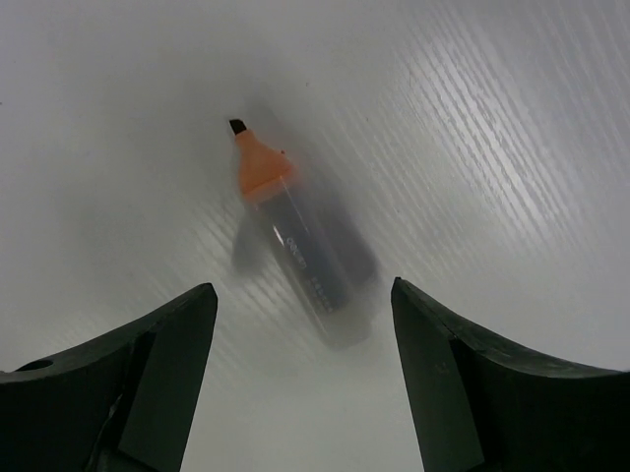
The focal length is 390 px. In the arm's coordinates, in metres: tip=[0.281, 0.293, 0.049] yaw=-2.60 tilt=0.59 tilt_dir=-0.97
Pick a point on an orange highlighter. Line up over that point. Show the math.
Orange highlighter: pixel (270, 186)
Where the gripper would land: (306, 271)
Gap right in the image ≈ -0.013 m
Gap up in the image ≈ 0.037 m
Image right, in the arm's axes = (cos(yaw), sin(yaw)) = (cos(-2.60), sin(-2.60)) = (-0.857, -0.516)
Image up, in the arm's axes = (-sin(yaw), cos(yaw)) = (0.516, -0.857)
Move = gap right × image right + gap up × image up = -0.013 × (-0.857, -0.516) + 0.037 × (0.516, -0.857) = (0.030, -0.025) m
Goal = tip + move = (0.281, 0.293) + (0.030, -0.025) = (0.311, 0.268) m
Length of the move = √(0.030² + (-0.025)²) = 0.039 m
Lined up to begin with (within 0.02 m)? 0.039 ≥ 0.02, so no
